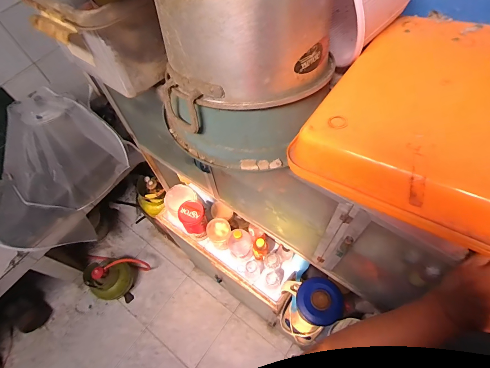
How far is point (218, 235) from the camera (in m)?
1.107
